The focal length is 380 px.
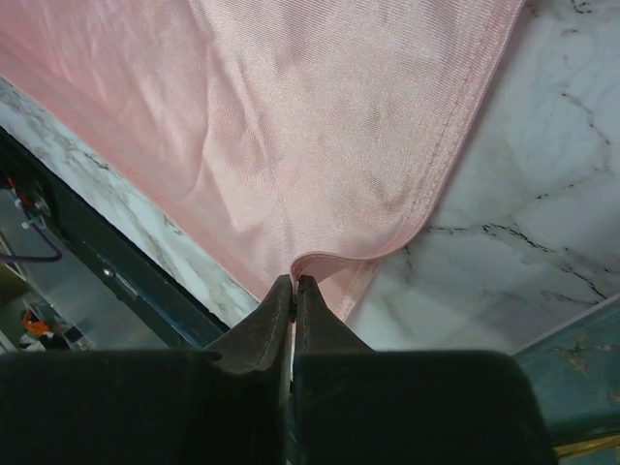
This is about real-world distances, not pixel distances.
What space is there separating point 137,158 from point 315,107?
149mm

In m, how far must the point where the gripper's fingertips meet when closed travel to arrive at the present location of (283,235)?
0.039

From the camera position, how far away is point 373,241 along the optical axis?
0.148 m

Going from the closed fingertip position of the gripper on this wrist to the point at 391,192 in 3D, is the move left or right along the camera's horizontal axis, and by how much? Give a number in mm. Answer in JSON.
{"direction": "right", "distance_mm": 34}

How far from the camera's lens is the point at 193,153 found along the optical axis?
0.194m

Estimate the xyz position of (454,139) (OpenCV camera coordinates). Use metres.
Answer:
(0.041, -0.028, 0.110)

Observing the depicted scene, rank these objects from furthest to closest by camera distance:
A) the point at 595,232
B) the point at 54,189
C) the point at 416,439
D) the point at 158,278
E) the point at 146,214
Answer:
the point at 54,189 > the point at 158,278 > the point at 146,214 > the point at 595,232 > the point at 416,439

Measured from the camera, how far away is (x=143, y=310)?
0.395m

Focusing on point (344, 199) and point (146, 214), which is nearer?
point (344, 199)

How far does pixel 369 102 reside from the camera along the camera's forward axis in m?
0.120

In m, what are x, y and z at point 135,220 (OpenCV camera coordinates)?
(-0.136, -0.011, 0.289)

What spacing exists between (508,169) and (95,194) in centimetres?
31.3

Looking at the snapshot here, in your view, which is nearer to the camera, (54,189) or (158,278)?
(158,278)

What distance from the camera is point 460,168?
0.371ft

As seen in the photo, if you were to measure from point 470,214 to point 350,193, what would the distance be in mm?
44

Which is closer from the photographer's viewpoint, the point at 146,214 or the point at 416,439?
the point at 416,439

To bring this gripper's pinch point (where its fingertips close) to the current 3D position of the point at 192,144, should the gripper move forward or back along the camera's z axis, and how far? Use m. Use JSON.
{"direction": "forward", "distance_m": 0.042}

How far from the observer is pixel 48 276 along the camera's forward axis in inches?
25.33

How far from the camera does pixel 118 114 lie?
0.726ft

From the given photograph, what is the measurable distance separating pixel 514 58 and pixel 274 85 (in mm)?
80

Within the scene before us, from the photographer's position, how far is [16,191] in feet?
1.459

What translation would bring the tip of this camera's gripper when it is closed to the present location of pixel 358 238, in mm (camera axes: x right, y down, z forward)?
(25, -18, 3)

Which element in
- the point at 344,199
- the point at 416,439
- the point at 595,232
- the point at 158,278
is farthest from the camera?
the point at 158,278

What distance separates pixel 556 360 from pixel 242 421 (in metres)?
0.113

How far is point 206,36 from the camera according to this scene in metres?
0.147

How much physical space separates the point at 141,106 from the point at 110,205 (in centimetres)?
13.4

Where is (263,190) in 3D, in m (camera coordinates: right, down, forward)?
(-0.023, -0.020, 0.174)
